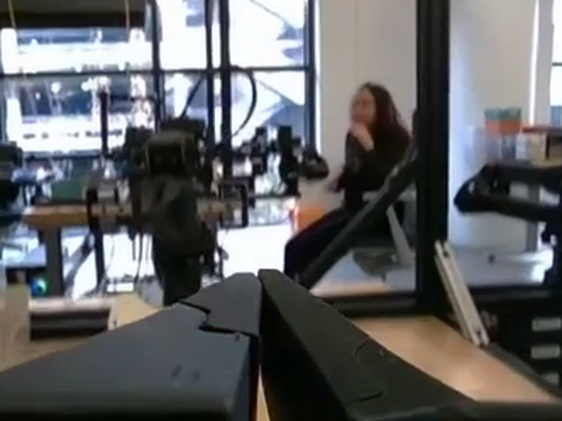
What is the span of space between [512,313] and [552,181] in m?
0.213

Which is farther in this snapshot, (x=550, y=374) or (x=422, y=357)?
(x=550, y=374)

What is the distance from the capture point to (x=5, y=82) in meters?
4.198

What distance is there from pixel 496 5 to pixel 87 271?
3373 millimetres

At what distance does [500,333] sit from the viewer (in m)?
0.875

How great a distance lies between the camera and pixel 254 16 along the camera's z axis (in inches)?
182.06

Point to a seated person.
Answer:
(366, 161)

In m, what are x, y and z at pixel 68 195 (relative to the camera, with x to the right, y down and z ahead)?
(-0.882, -0.063, 2.172)

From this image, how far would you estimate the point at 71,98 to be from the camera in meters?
4.314

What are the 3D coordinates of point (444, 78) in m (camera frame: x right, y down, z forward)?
(0.230, -0.190, 0.822)

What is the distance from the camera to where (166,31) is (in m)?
4.453

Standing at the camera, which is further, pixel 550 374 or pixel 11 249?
pixel 11 249

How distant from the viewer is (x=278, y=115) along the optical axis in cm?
470.8

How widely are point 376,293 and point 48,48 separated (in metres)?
4.228

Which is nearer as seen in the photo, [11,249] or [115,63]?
[11,249]

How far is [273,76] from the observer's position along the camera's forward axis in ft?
15.375

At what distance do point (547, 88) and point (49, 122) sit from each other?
146.82 inches

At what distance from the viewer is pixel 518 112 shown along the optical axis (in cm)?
394.9
